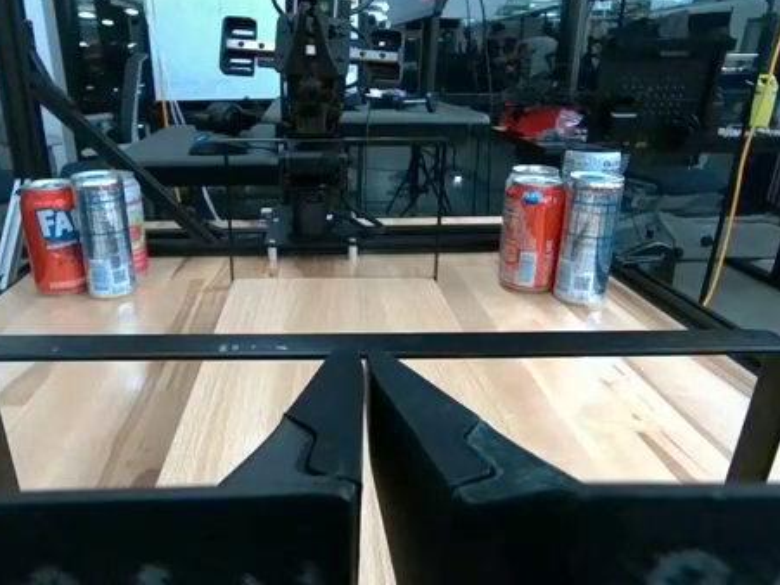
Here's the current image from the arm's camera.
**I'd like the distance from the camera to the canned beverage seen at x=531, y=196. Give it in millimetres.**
596 millimetres

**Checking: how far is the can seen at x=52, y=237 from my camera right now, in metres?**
0.605 metres

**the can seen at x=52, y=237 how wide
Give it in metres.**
0.060 metres

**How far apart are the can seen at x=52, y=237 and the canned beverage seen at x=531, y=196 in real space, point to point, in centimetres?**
51.8 centimetres

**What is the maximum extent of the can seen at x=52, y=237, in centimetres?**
12.4 centimetres

